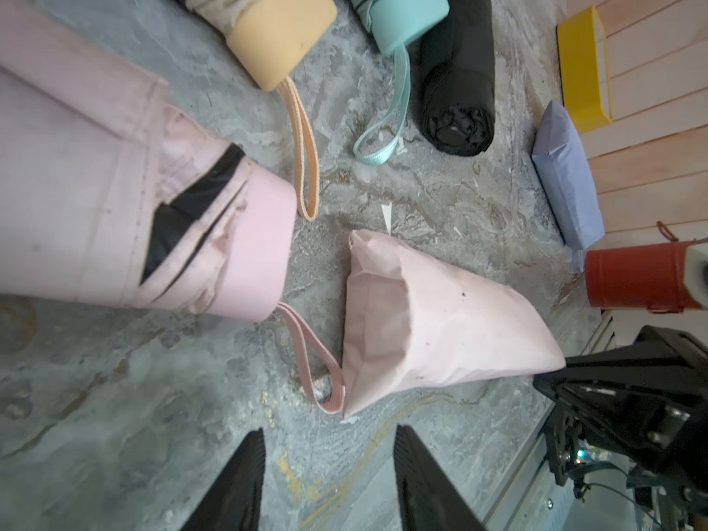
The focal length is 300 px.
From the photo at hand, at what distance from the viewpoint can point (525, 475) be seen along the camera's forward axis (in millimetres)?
299

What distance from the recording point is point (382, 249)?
137mm

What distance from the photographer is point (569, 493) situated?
37.7 centimetres

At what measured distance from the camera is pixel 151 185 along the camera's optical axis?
0.231ft

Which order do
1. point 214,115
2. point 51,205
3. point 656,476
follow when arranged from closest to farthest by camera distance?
point 51,205 → point 214,115 → point 656,476

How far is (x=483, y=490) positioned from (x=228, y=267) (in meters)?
0.27

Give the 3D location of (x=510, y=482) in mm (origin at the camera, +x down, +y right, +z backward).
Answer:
(183, 139, -275)

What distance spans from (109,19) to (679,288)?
0.62 m

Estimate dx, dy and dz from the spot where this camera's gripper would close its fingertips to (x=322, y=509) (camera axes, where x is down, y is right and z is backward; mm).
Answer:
(56, -7, -44)

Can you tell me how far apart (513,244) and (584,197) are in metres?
0.15

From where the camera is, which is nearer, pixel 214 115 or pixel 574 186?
pixel 214 115

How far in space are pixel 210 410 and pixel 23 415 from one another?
0.05 m

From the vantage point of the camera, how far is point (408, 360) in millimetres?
124

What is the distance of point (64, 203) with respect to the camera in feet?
0.19

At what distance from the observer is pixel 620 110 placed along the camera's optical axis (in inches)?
22.80

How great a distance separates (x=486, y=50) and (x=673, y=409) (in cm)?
23.9

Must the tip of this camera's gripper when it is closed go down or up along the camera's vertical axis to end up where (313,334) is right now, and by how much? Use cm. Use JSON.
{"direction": "up", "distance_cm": 2.2}

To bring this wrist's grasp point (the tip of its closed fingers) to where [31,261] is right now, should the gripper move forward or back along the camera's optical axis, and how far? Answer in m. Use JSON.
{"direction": "back", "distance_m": 0.037}

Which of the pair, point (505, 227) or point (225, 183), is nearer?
point (225, 183)

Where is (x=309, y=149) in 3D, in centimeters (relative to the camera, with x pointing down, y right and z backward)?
(-4.8, -2.1, -13.1)

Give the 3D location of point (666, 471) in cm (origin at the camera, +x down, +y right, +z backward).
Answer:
(12.0, 19.4, -19.9)

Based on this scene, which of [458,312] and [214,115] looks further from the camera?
[458,312]

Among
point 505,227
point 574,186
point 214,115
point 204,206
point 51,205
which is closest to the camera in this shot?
point 51,205

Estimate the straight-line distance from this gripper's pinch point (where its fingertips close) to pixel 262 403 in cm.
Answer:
4.2

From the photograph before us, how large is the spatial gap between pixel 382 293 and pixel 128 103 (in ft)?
0.34

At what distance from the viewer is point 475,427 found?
23.9cm

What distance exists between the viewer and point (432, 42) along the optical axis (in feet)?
0.65
